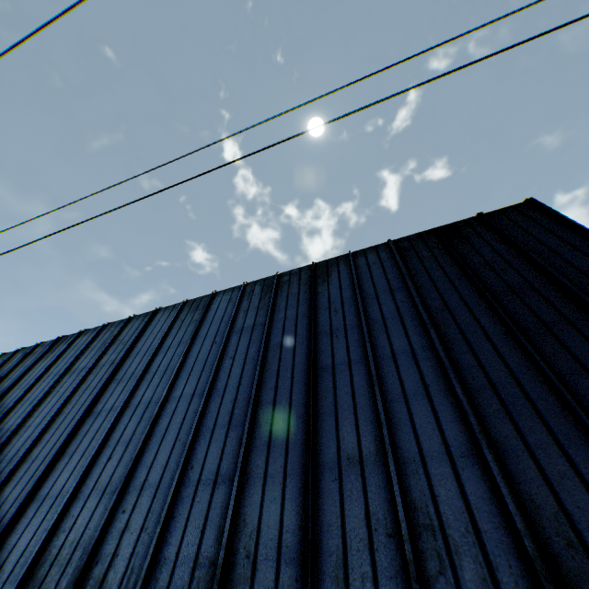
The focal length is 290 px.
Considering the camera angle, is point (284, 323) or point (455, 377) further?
point (284, 323)

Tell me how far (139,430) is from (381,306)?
283 inches

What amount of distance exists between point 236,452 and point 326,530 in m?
2.36

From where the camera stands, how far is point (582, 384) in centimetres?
485

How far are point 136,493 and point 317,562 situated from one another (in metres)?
4.19

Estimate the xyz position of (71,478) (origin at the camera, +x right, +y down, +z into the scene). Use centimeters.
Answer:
(-548, 451, 723)

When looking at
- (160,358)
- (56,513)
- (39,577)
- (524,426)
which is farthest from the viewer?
(160,358)

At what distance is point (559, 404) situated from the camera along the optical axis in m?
4.75

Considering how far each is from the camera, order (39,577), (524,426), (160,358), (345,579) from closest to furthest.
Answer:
(345,579)
(524,426)
(39,577)
(160,358)

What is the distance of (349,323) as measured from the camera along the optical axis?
7957 mm

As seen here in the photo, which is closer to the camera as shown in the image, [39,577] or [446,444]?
[446,444]

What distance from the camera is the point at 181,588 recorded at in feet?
15.2

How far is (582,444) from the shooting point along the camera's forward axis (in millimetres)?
4258

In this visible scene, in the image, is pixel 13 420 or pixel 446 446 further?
pixel 13 420

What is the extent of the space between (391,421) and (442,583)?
2.18 metres

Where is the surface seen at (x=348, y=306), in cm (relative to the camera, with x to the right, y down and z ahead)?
(156, 36, 851)

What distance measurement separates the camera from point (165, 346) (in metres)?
10.4

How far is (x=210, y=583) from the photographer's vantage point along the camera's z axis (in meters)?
4.56

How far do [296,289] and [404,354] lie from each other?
4631mm

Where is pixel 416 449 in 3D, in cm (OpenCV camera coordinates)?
(206, 262, 498)

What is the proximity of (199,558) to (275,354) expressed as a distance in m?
4.30

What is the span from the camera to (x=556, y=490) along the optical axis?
398 cm

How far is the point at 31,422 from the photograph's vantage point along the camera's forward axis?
31.8 ft
